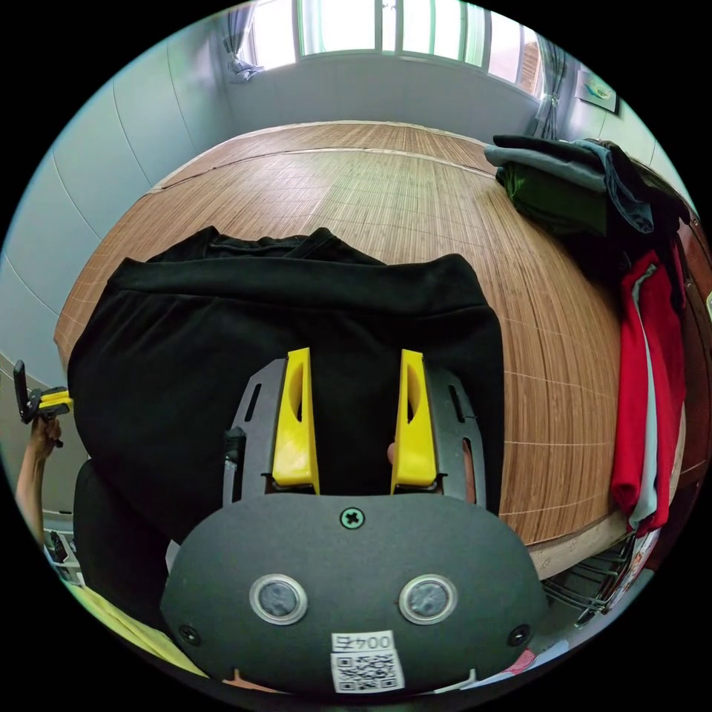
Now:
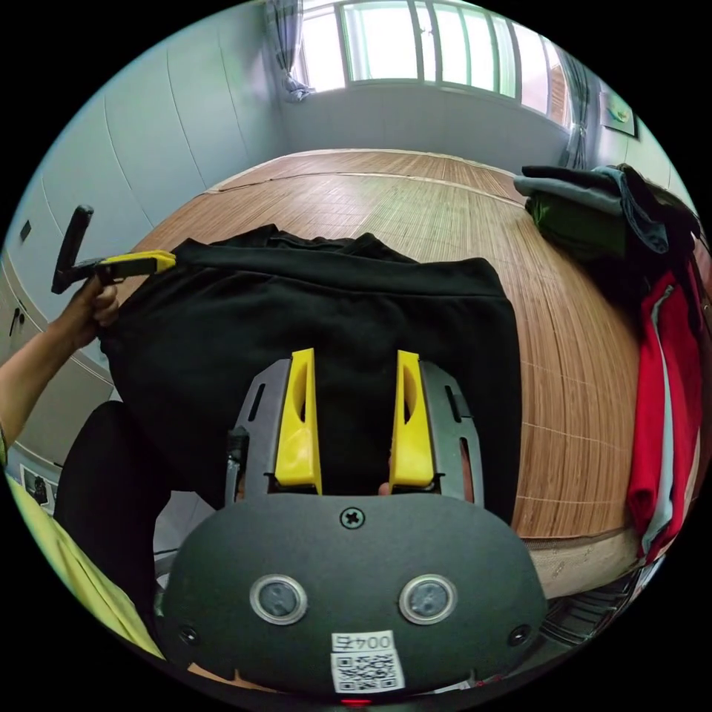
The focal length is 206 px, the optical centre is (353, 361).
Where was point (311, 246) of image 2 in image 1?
[257, 250]
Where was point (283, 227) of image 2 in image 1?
[227, 224]
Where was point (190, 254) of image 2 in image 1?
[129, 276]
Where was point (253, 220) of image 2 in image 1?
[196, 218]
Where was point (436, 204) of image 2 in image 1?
[398, 179]
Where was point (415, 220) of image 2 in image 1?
[376, 201]
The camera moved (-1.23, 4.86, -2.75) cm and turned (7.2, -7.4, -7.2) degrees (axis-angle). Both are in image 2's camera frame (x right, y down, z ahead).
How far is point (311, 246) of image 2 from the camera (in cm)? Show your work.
In image 1: (257, 250)
Lens distortion: too large to triangulate
Estimated depth ≈ 27.3 cm
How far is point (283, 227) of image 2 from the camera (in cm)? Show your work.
In image 1: (227, 224)
Lens distortion: too large to triangulate
Estimated depth ≈ 34.4 cm
